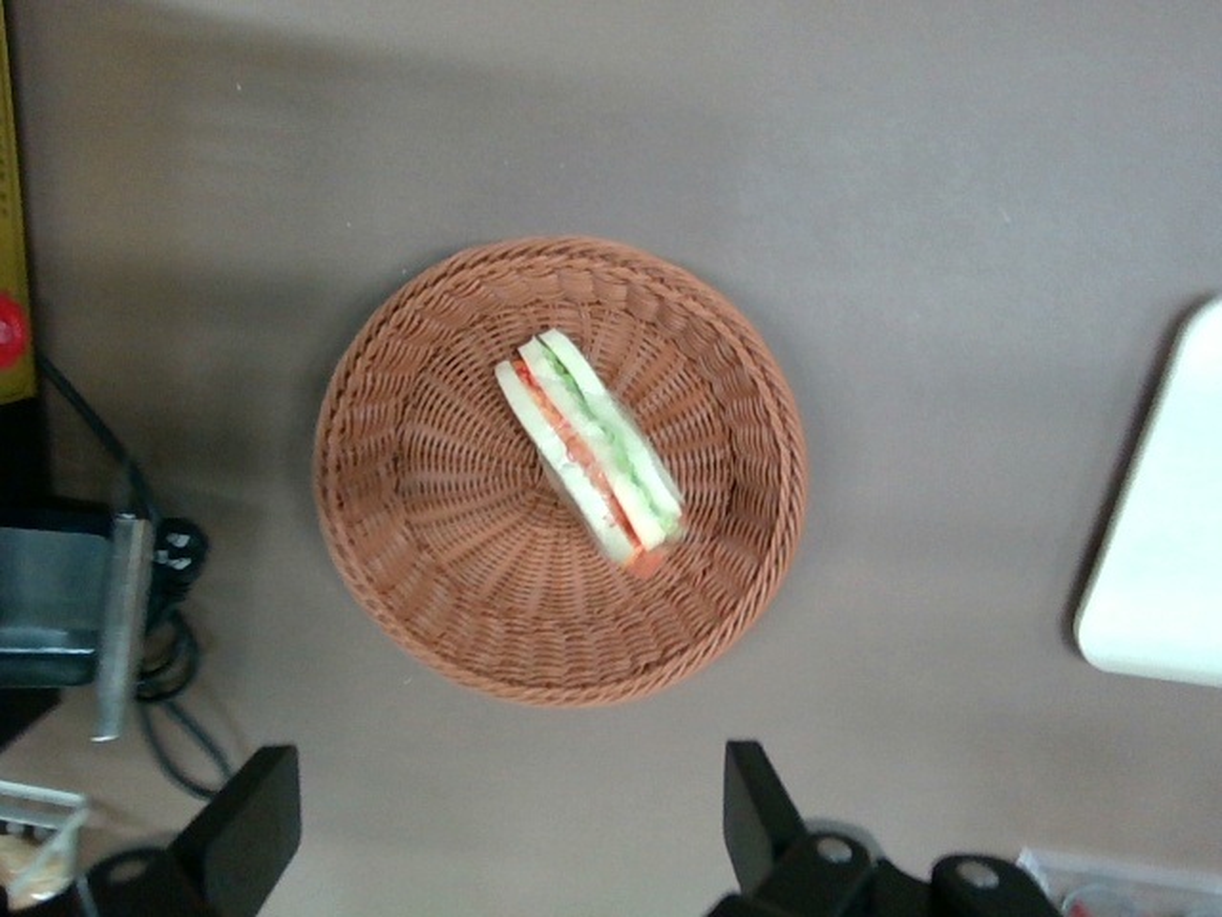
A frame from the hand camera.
**Question:** With the camera at the origin and axes x forward, y left, z up, what are the coordinates of the sandwich in m?
**Answer:** (0.393, 0.014, 0.009)

